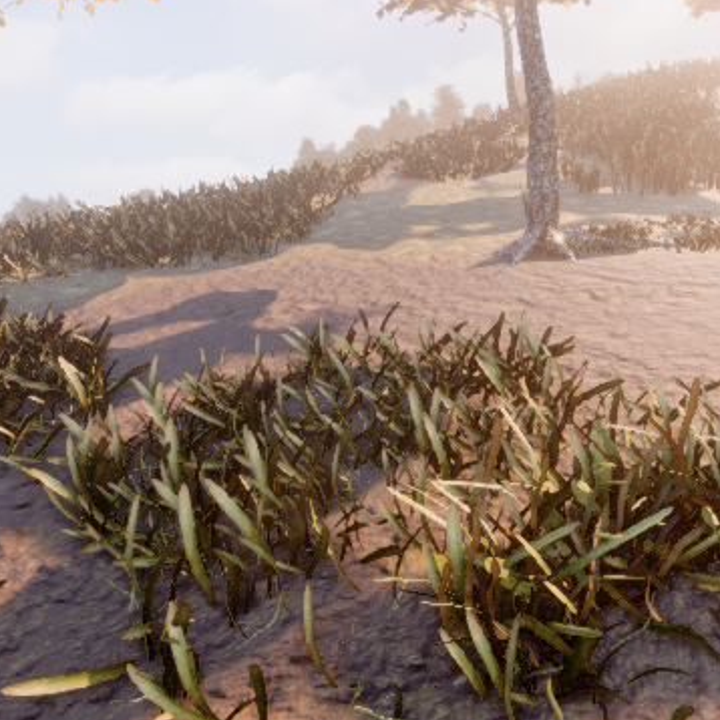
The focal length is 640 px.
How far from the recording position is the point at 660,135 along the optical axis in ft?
74.6

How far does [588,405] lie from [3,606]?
534 cm

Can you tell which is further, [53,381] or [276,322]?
[276,322]

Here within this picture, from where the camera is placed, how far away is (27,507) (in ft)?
22.2

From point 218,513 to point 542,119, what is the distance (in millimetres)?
12168

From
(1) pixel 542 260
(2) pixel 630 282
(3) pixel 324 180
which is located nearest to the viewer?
(2) pixel 630 282

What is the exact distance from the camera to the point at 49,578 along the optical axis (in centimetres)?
557

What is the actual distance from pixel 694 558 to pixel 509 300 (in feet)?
24.5

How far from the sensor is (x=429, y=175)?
24755 millimetres

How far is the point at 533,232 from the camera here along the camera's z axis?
1427 cm

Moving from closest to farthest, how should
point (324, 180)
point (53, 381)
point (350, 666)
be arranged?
1. point (350, 666)
2. point (53, 381)
3. point (324, 180)

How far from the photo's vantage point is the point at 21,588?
5514 mm

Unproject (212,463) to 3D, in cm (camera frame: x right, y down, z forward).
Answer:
(-132, 95, 636)

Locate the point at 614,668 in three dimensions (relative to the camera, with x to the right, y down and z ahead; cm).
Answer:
(149, 179, 362)

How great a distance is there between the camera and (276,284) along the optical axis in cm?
1457

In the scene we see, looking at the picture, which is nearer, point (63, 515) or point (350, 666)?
point (350, 666)

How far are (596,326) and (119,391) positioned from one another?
692 cm

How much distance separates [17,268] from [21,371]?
8.44 m

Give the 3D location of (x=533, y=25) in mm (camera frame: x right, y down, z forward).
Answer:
(3985, -7673, 13933)

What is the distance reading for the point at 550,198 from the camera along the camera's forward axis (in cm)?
1420

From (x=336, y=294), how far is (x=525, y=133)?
19901mm

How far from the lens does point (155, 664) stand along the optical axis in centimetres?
440

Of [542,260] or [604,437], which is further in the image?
[542,260]
